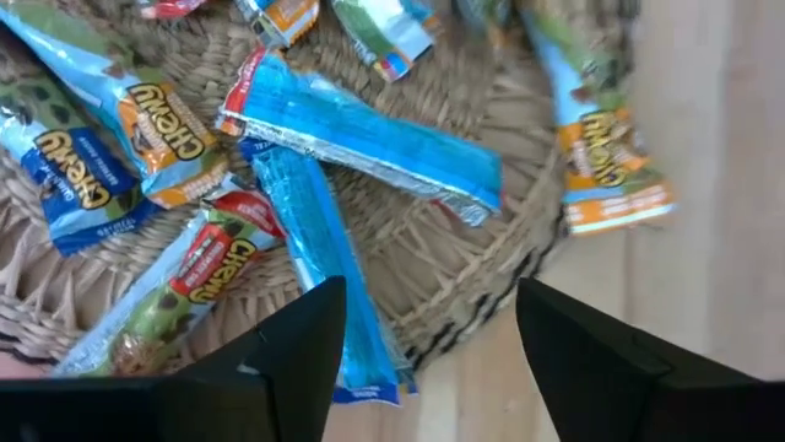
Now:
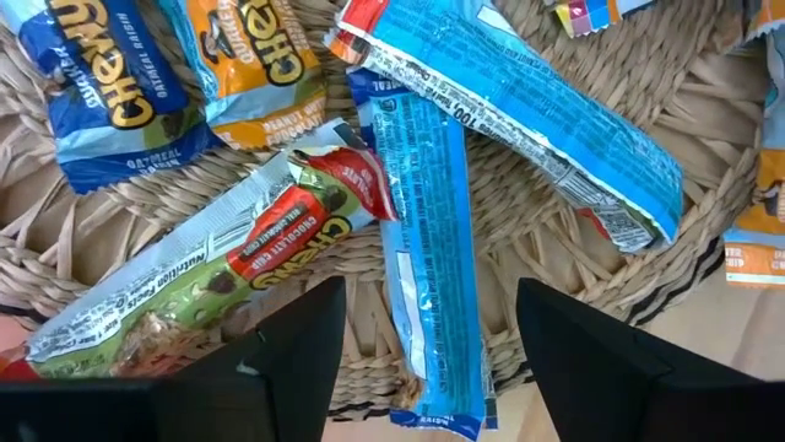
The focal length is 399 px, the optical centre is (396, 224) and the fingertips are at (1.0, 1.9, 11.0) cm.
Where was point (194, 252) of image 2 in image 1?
[151, 286]
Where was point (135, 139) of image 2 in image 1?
[100, 215]
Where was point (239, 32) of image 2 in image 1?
[153, 132]
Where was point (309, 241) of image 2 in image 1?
[223, 259]
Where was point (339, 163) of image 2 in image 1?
[233, 202]
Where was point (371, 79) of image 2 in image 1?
[253, 143]
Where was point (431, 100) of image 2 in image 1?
[288, 147]
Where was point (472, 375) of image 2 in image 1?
[375, 345]
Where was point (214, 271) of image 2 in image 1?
[161, 294]
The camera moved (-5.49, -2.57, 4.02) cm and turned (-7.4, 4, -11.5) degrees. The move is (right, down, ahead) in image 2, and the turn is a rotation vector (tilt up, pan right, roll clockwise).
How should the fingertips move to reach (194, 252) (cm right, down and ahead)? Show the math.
Match in image 1: (151, 286)
Lens distortion: small
Corrected for the turn = (151, 286) rotated by (7.4, -4, 11.5) degrees = (109, 181)
Shift in x = 109 − 194 = -85 px
Pixels from centre = 109 − 396 = -287 px
Depth = (focal length × move right − pixels from centre × move ahead) ÷ shift = (399 × (-5.49) − (-287) × 4.02) ÷ (-85) = (-2190.51 − (-1153.74)) ÷ (-85) = -1036.77 ÷ (-85) = 12.2 cm
Right of the camera = (x − centre x) × depth ÷ focal length = (194 − 396) × 12.2 ÷ 399 = -6.2 cm
Down from the camera = (y − centre y) × depth ÷ focal length = (252 − 224) × 12.2 ÷ 399 = 0.9 cm
From the fingertips = (right, down, depth) − fingertips = (-6.2, 0.9, 12.2) − (1.0, 1.9, 11.0) = (-7.2, -1.0, 1.2) cm
Between the fingers? no
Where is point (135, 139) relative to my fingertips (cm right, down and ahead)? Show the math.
Match in image 1: (100, 215)
Lens distortion: small
Corrected for the turn = (100, 215) rotated by (7.4, -4, 11.5) degrees = (61, 94)
Shift in x = 61 − 135 = -74 px
Pixels from centre = 61 − 396 = -335 px
Depth = (focal length × move right − pixels from centre × move ahead) ÷ shift = (399 × (-5.49) − (-335) × 4.02) ÷ (-74) = (-2190.51 − (-1346.7)) ÷ (-74) = -843.81 ÷ (-74) = 11.4 cm
Right of the camera = (x − centre x) × depth ÷ focal length = (135 − 396) × 11.4 ÷ 399 = -7.5 cm
Down from the camera = (y − centre y) × depth ÷ focal length = (139 − 224) × 11.4 ÷ 399 = -2.4 cm
From the fingertips = (right, down, depth) − fingertips = (-7.5, -2.4, 11.4) − (1.0, 1.9, 11.0) = (-8.5, -4.3, 0.4) cm
Between the fingers? no
